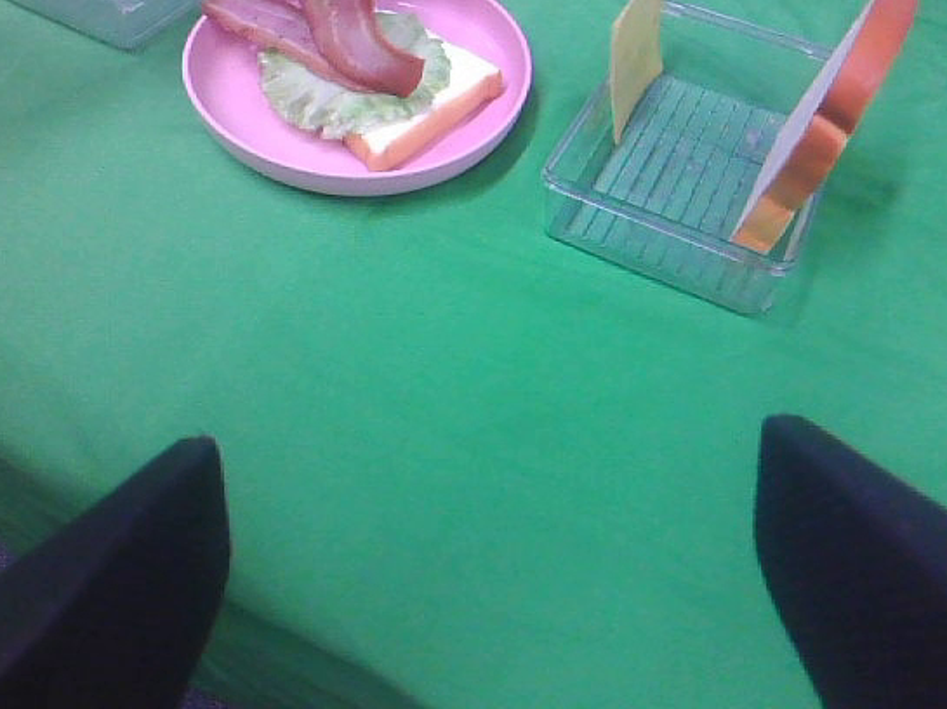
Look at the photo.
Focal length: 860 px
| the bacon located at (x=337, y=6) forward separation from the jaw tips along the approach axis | 16.8 inches. |
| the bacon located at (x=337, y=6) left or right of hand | Left. |
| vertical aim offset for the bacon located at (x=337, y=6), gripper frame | Up by 1.2 inches. |
